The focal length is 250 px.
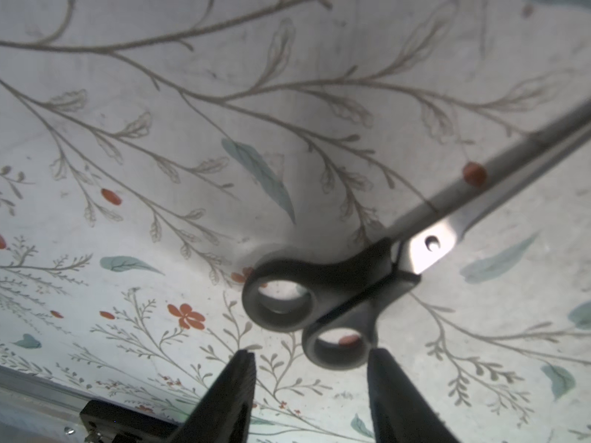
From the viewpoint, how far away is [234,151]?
0.08 metres

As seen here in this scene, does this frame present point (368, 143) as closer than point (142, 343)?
Yes

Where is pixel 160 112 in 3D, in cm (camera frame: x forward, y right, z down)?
(8.1, -4.3, -3.2)

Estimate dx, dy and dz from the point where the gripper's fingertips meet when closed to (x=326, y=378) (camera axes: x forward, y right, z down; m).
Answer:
(0.038, 0.012, 0.029)

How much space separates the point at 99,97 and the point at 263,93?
55mm

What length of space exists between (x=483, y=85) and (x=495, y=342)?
0.312 feet

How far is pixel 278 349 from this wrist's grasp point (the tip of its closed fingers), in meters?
0.04

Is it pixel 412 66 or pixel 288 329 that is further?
pixel 288 329

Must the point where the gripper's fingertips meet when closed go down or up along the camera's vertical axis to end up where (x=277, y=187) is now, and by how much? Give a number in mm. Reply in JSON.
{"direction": "up", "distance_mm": 61}

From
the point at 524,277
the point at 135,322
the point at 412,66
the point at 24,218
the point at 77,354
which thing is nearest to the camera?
the point at 412,66

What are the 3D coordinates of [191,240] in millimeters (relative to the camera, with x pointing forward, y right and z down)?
(104, -42, 7)

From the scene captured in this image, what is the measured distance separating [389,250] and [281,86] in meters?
0.06

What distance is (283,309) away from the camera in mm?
107

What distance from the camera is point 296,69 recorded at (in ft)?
0.22

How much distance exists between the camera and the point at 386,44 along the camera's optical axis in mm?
60

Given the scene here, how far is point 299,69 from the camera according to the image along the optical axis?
6.7cm

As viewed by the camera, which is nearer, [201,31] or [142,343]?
[201,31]

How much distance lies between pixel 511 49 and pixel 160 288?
5.91 inches

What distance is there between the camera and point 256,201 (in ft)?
0.29

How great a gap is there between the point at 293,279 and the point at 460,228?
60 millimetres

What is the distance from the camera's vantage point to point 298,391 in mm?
145

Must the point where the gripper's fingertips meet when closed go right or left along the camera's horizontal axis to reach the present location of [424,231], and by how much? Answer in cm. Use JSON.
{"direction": "right", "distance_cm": 3.7}

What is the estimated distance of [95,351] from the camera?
0.17 m

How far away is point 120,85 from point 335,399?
168 mm

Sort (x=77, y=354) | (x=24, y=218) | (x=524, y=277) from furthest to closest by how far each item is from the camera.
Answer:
(x=77, y=354) > (x=24, y=218) > (x=524, y=277)

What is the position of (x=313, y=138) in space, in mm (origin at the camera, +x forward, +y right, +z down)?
(75, 6, -23)

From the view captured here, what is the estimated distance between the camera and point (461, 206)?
75mm
